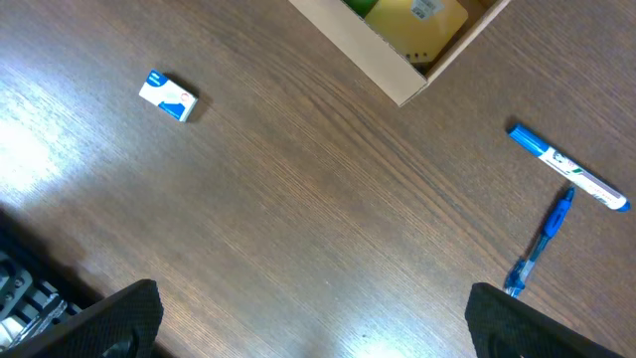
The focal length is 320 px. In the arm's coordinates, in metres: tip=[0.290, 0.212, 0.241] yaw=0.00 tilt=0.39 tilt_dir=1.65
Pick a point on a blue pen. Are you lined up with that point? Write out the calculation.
Blue pen: pixel (518, 276)
Going straight down, the gripper lands at: (323, 201)
Error right in the picture ~ 0.205 m
Error up in the picture ~ -0.076 m
Picture right, in the arm's axes = (cos(yaw), sin(yaw)) = (cos(0.00), sin(0.00)) = (1.000, 0.000)
Picture up, in the arm's axes = (-sin(yaw), cos(yaw)) = (0.000, 1.000)
Move = error right * picture right + error up * picture up = 0.205 * (1.000, 0.000) + (-0.076) * (0.000, 1.000) = (0.205, -0.076) m
New position = tip + move = (0.290, 0.212) + (0.205, -0.076) = (0.495, 0.136) m
Distance to move = sqrt(0.205**2 + (-0.076)**2) = 0.219 m
Lined up (within 0.02 m)? 0.219 >= 0.02, so no
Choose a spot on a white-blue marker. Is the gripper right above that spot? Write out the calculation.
White-blue marker: pixel (524, 137)
Going straight down, the gripper lands at: (323, 201)
Error right in the picture ~ 0.200 m
Error up in the picture ~ 0.068 m
Picture right, in the arm's axes = (cos(yaw), sin(yaw)) = (cos(0.00), sin(0.00)) = (1.000, 0.000)
Picture up, in the arm's axes = (-sin(yaw), cos(yaw)) = (0.000, 1.000)
Move = error right * picture right + error up * picture up = 0.200 * (1.000, 0.000) + 0.068 * (0.000, 1.000) = (0.200, 0.068) m
New position = tip + move = (0.290, 0.212) + (0.200, 0.068) = (0.490, 0.280) m
Distance to move = sqrt(0.200**2 + 0.068**2) = 0.211 m
Lined up (within 0.02 m)? 0.211 >= 0.02, so no
